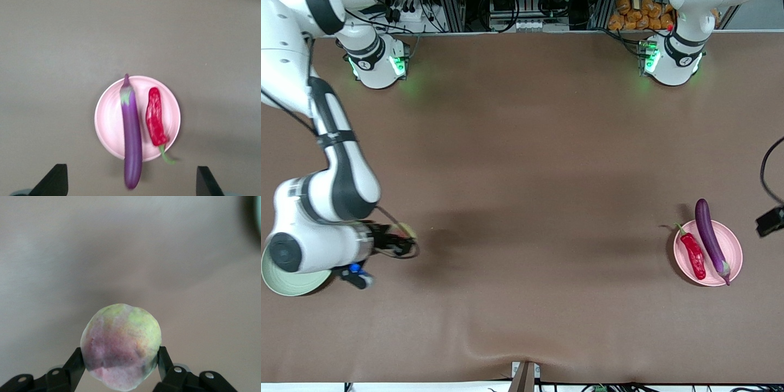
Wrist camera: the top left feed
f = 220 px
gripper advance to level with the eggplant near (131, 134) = 31.3 cm
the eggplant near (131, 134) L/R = left
